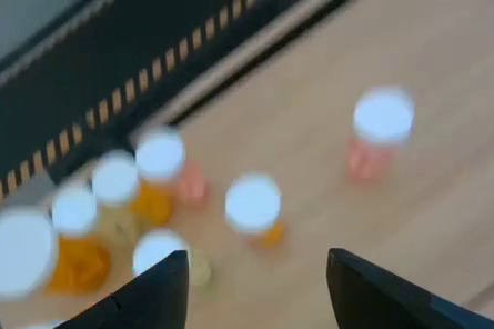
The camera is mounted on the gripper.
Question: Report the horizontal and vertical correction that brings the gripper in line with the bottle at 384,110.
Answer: Move 6.5 centimetres right and 3.9 centimetres up.

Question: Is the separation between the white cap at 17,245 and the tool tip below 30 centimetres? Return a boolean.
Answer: true

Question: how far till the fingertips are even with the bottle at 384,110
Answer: The bottle at 384,110: 7.8 centimetres.

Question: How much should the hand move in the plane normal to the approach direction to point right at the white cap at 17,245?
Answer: Move the gripper 11.6 centimetres left and 2.7 centimetres down.

